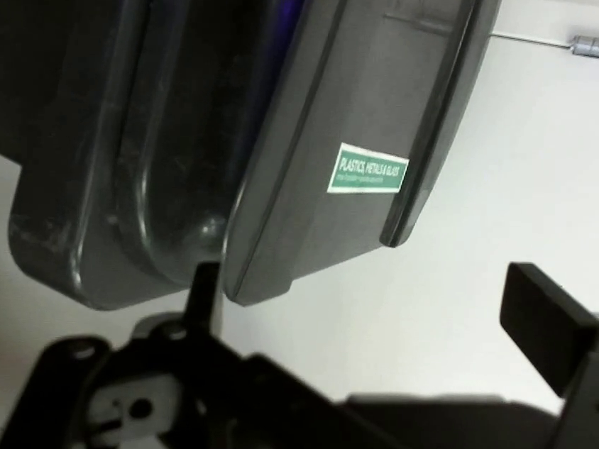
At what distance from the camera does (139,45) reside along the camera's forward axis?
0.643 ft

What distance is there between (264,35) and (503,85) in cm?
53.7

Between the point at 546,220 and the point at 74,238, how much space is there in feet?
1.94

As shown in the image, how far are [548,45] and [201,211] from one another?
575mm

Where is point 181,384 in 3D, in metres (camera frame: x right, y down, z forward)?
(-0.024, 0.032, 0.102)

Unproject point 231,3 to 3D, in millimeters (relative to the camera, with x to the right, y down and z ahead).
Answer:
(-27, -88, 206)

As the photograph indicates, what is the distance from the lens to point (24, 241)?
8.50 inches

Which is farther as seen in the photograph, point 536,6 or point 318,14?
point 536,6

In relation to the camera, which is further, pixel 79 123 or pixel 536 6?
pixel 536 6

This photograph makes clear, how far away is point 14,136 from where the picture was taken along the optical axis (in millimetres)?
276

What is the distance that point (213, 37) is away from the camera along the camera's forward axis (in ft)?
0.68

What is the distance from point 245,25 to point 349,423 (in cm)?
17.4

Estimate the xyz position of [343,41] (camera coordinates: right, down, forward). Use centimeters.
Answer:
(1.8, -7.6, 21.7)

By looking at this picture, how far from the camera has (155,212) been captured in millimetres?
211

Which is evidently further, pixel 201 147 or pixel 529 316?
pixel 201 147

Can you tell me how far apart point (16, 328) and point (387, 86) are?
92.0cm

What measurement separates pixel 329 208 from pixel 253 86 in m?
0.14

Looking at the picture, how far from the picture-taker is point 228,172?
223 millimetres

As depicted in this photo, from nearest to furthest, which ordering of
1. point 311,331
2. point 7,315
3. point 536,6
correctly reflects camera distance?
1. point 536,6
2. point 311,331
3. point 7,315

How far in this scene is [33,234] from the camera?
21.3 cm

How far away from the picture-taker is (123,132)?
0.652 ft

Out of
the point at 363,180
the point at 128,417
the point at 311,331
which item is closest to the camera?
the point at 128,417

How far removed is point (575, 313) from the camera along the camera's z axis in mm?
131
